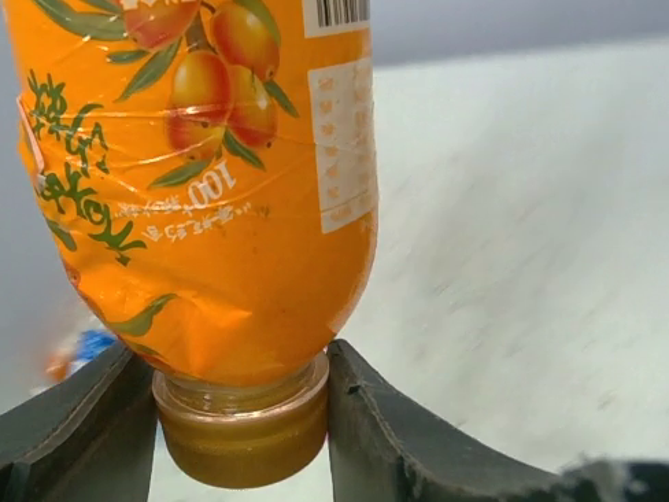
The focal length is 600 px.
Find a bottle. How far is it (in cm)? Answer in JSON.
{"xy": [192, 54], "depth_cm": 8.1}
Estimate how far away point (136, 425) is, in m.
0.117
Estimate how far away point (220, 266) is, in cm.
9.4
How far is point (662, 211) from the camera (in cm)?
50.8
